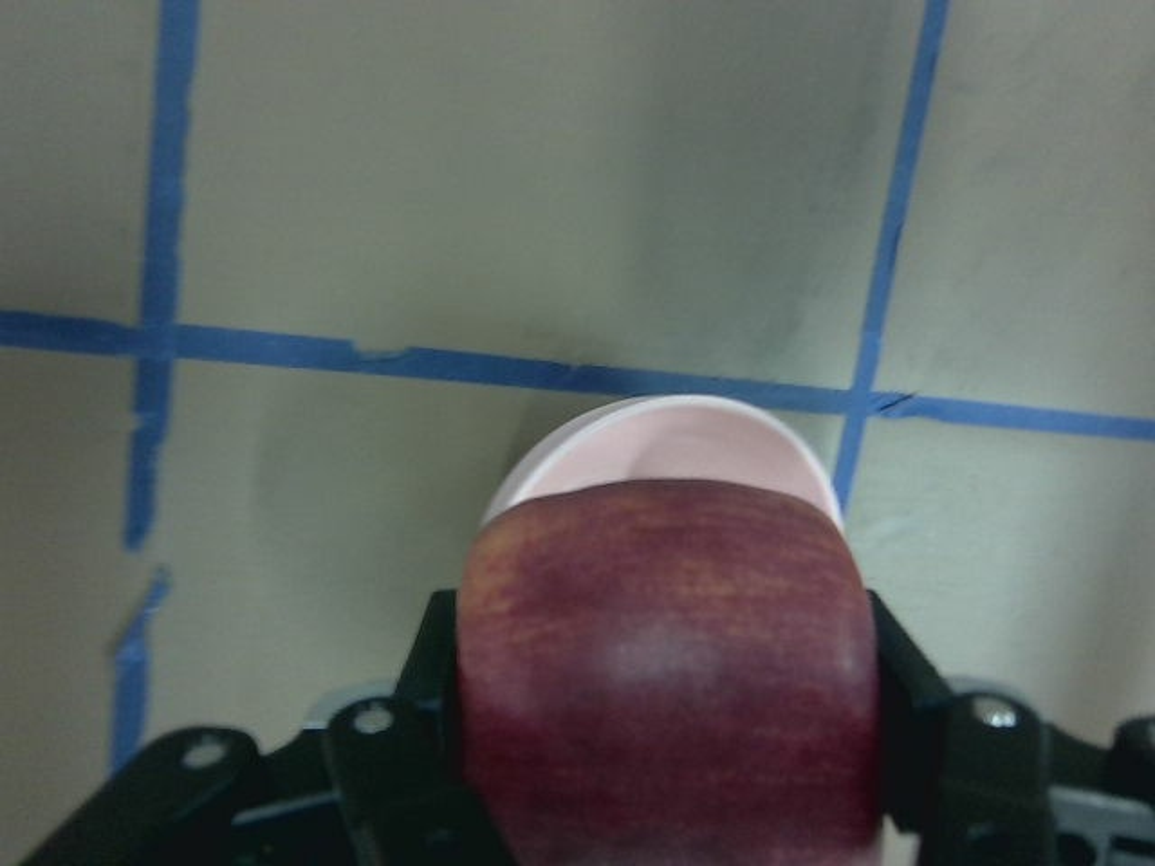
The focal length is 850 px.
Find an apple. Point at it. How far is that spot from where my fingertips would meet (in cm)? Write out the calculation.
Where the fingertips would meet: pixel (653, 634), depth ≈ 15.9 cm
Apple: pixel (668, 672), depth ≈ 11.6 cm
Forward = object depth - fingertip depth = 11.6 - 15.9 = -4.3 cm
Right of the fingertips ≈ -0.1 cm
Down from the fingertips ≈ -0.5 cm
Straight-line distance = √(forward² + right² + down²) = √((-4.3)² + (-0.1)² + (-0.5)²) = 4.3 cm
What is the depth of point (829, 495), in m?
0.272
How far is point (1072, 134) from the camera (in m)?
0.334
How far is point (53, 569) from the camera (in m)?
0.243
